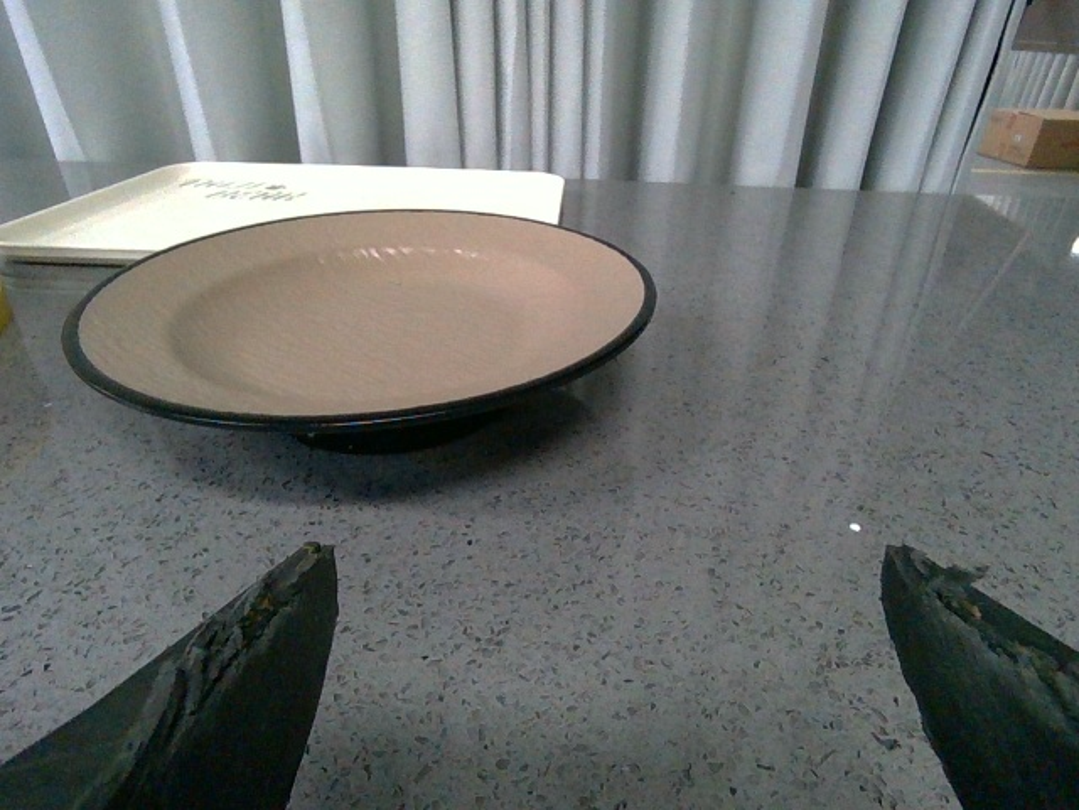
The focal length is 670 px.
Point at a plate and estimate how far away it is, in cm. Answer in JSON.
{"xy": [354, 321], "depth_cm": 31.6}
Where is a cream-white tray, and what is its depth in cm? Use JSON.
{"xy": [166, 206], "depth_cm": 57.1}
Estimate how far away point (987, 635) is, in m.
0.079
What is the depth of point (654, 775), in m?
0.148
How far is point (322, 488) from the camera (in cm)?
23.7
